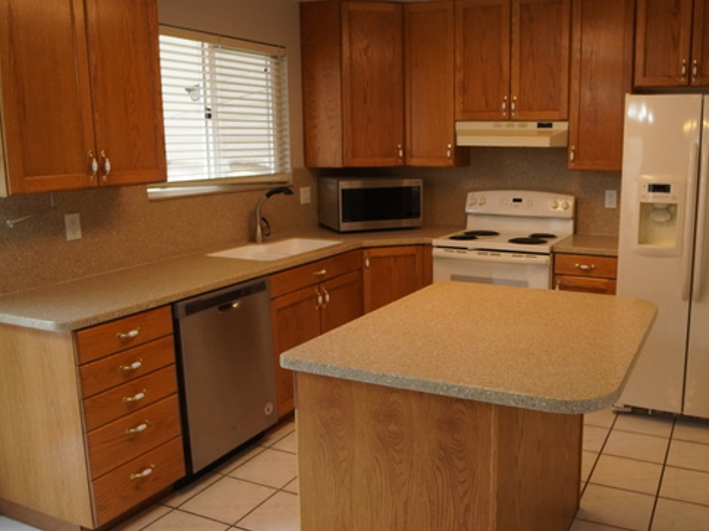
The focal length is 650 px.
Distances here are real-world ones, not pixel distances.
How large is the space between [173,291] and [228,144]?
1.33m

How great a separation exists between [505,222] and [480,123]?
0.70m

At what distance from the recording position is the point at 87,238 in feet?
10.5

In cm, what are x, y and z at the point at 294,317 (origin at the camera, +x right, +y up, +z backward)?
(-28, -27, -349)

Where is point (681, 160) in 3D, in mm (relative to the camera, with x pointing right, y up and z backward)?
(1662, 531, -3041)

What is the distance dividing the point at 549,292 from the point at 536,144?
164 cm

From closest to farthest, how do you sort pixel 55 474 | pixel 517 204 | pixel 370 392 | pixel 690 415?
pixel 370 392
pixel 55 474
pixel 690 415
pixel 517 204

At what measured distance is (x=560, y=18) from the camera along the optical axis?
3647 millimetres

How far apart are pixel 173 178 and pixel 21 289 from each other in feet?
3.13

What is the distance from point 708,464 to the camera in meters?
2.85

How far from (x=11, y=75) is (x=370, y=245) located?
6.78ft

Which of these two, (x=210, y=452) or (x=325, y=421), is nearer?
(x=325, y=421)

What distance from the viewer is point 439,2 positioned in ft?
13.1

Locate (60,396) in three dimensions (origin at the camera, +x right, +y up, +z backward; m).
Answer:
(-1.02, -0.47, -2.56)

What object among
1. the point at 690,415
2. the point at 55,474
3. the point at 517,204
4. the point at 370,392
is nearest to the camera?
the point at 370,392

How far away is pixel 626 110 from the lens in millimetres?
3233

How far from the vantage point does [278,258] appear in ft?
11.4

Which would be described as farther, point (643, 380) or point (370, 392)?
point (643, 380)

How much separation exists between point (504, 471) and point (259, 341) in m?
1.79

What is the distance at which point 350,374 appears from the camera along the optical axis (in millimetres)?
1729

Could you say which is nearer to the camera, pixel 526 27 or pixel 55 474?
pixel 55 474

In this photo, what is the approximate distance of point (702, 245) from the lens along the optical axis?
301 cm

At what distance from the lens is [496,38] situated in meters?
3.87
